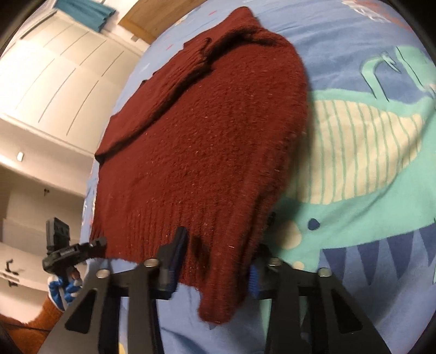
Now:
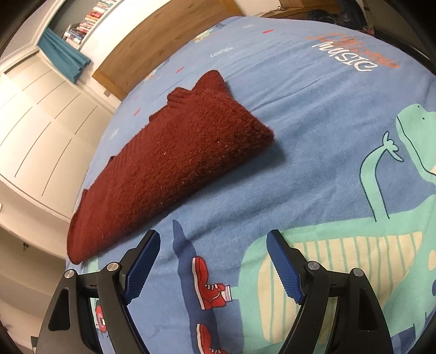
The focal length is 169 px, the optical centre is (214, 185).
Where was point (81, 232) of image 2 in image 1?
[107, 142]
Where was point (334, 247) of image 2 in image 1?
[339, 106]
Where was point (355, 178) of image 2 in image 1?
[356, 70]
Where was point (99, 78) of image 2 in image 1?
[126, 25]
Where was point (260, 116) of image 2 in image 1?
[282, 34]
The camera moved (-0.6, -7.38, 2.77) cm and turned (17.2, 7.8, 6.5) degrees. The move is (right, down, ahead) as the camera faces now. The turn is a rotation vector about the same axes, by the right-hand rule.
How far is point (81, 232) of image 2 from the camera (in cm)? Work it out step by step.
Same point in image 1: (107, 142)
Lens distortion: too large to triangulate
Depth ≈ 26.0 cm
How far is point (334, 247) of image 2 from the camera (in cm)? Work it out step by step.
Same point in image 1: (339, 106)
Lens distortion: too large to triangulate
Depth ≈ 8.1 cm
